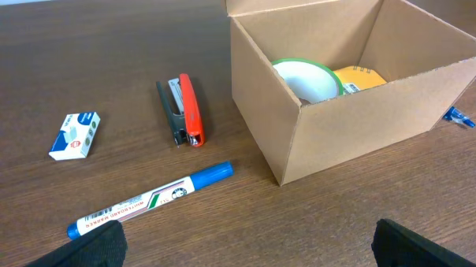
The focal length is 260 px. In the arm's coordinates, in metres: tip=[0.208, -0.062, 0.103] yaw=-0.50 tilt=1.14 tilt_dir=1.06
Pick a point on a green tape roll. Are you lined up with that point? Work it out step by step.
Green tape roll: pixel (307, 79)
Going straight down, the gripper lands: below the picture
Error right in the picture ~ 0.065 m
Error up in the picture ~ 0.205 m
Picture right, in the arm's axes = (cos(yaw), sin(yaw)) = (cos(-0.50), sin(-0.50)) = (0.878, -0.479)
Picture up, in the arm's axes = (-sin(yaw), cos(yaw)) = (0.479, 0.878)
Move = error right * picture right + error up * picture up = 0.065 * (0.878, -0.479) + 0.205 * (0.479, 0.878) = (0.155, 0.149) m
Target = tip + move = (0.208, -0.062) + (0.155, 0.149) = (0.363, 0.087) m
Distance to move = sqrt(0.155**2 + 0.149**2) = 0.215 m
Lined up (within 0.02 m)? 0.215 >= 0.02, so no
